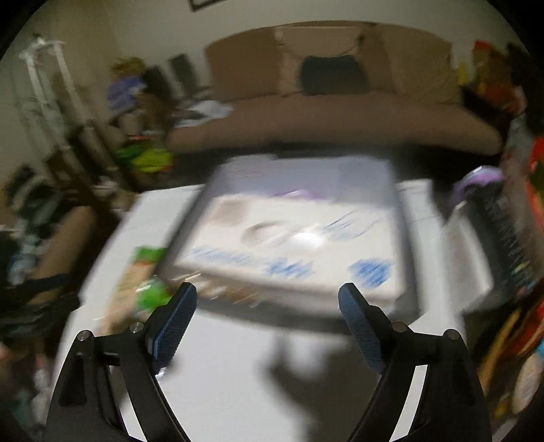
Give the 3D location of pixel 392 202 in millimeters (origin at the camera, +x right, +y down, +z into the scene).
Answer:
(176, -32, 257)

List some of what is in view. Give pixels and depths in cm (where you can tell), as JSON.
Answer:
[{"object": "white pack", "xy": [299, 245], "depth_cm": 23.8}, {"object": "green package", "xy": [146, 285], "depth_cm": 37.4}, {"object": "container", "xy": [306, 175], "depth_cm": 39.9}, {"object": "purple lid", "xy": [479, 179]}]

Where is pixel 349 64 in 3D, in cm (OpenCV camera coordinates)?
(45.6, -90.3, 85.0)

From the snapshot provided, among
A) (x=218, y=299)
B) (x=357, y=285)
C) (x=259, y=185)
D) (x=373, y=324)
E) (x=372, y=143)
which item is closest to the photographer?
(x=373, y=324)

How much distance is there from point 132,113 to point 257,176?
158.5 cm

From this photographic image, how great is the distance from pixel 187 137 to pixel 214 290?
1.009m

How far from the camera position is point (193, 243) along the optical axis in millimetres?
272

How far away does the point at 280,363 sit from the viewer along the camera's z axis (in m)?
0.246

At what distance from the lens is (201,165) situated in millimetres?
1075

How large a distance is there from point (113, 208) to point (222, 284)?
1.266m

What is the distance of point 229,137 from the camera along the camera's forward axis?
0.912 metres

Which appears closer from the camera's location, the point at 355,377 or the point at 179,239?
the point at 355,377

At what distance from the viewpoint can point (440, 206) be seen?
34.2 cm

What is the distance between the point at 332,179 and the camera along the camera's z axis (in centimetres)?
32.7

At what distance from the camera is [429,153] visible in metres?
0.697

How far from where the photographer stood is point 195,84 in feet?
4.573

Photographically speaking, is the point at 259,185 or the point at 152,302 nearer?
the point at 152,302

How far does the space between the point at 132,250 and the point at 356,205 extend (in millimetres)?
519
